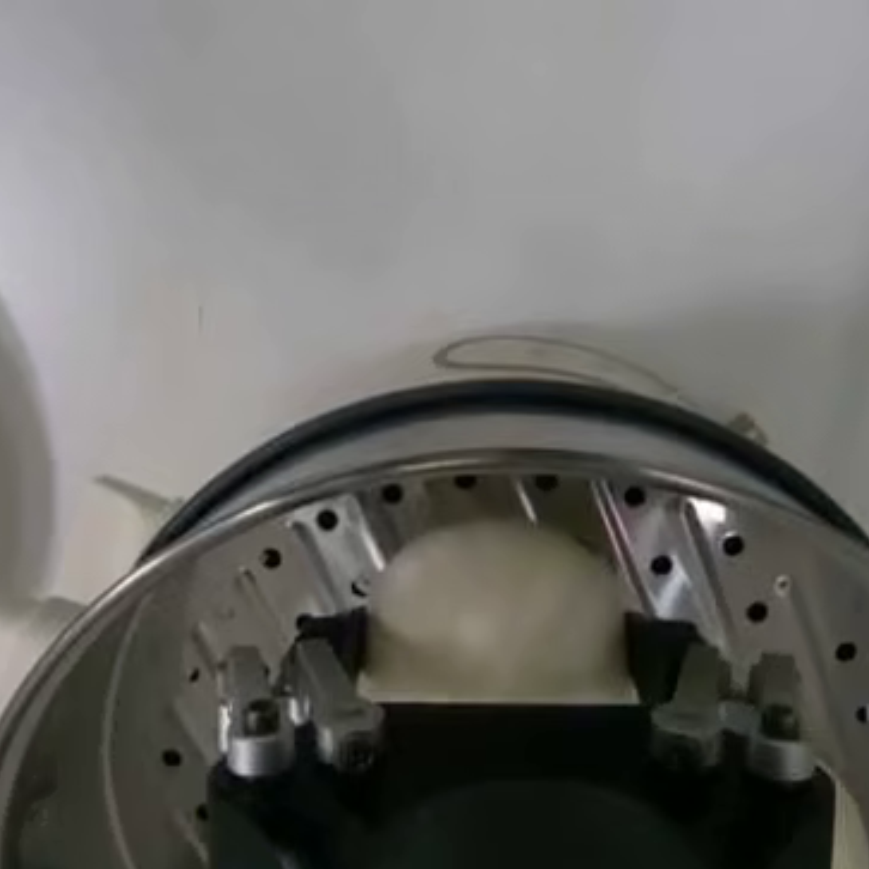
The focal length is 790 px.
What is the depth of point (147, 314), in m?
0.374
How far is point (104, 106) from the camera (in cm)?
34.7
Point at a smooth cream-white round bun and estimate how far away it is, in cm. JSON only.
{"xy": [499, 602], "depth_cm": 21.3}
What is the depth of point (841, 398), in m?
0.382
